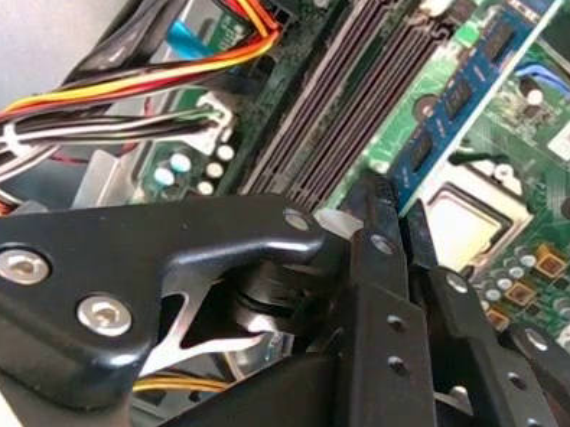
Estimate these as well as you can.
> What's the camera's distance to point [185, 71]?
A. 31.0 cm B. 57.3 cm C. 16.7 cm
C
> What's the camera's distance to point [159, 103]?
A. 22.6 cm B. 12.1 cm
A
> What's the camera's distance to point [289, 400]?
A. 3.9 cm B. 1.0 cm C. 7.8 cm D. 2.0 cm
C
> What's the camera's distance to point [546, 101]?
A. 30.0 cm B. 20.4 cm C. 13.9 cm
B
